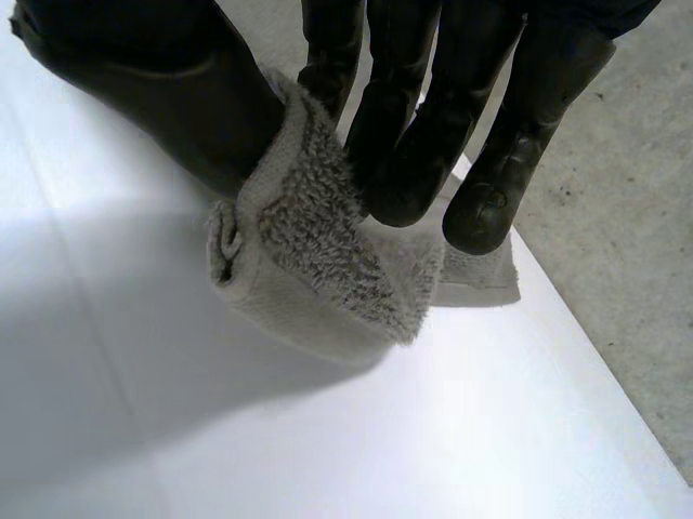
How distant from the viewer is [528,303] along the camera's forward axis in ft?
1.511

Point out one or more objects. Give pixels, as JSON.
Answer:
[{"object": "towel", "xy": [326, 261]}]

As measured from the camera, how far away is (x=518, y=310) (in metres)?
0.427

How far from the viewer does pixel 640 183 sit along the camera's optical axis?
0.489 meters

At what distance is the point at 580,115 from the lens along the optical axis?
1.693 ft

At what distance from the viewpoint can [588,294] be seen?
0.533 meters

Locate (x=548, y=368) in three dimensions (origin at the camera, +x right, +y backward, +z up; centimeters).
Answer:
(18.9, -39.0, -10.3)

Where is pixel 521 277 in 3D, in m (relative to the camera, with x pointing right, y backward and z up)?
(0.205, -0.489, -0.025)

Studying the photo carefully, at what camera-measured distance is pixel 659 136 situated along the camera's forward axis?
1.557 ft

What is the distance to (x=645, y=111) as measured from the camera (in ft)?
1.572

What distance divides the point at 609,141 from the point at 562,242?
0.431ft

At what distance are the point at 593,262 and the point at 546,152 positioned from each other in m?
0.150

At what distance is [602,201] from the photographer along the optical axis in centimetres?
51.3

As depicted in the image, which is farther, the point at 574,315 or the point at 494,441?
the point at 574,315

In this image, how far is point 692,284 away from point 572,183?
17.2 cm

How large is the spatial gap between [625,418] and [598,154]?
30.6cm

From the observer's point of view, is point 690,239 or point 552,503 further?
point 690,239
